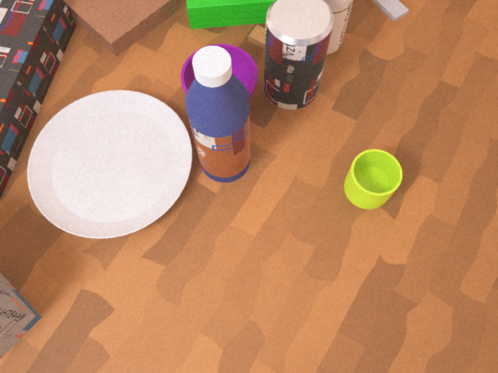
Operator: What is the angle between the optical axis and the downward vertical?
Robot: 22 degrees
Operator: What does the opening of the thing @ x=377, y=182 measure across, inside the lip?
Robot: 0.047m
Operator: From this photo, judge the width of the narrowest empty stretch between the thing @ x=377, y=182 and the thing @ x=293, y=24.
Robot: 0.095m
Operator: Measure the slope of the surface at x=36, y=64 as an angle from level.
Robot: 90 degrees
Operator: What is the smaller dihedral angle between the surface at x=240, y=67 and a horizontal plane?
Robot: 65 degrees
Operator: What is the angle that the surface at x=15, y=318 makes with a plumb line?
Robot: 0 degrees
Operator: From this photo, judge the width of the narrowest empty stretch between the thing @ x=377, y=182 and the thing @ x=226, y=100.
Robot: 0.107m
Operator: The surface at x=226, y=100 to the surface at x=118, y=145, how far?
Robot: 0.197m
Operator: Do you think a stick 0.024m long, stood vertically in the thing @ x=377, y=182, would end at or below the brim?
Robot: yes
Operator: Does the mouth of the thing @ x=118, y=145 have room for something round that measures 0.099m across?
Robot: yes
